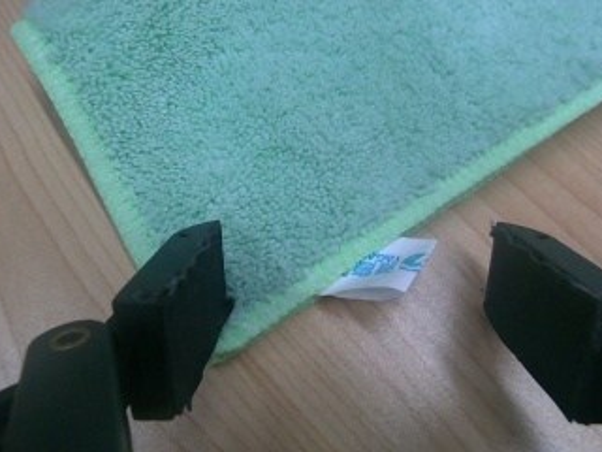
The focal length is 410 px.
Work out how far the small white label @ column 384, row 270 is from the camera's viewpoint. 95 millimeters
Work out how far the point at column 236, row 134 is from the camera's viewpoint. 110 millimeters
Work out how far the green towel @ column 318, row 132 is from the camera's viewpoint. 108 millimeters
Work out how far the point at column 574, row 121 is from the camera's viewpoint. 124 millimeters
Work out how far the point at column 49, row 98 is from the camera's viewpoint. 123 millimeters
Work out how far the point at column 529, row 113 is from the camera's viewpoint. 120 millimeters
I need the actual distance from the small white label @ column 384, row 270 to the green towel @ column 318, row 132, not the on-screen one. 40 millimeters
Between the point at column 226, row 228 and the point at column 70, row 343, which is at greater depth? the point at column 226, row 228
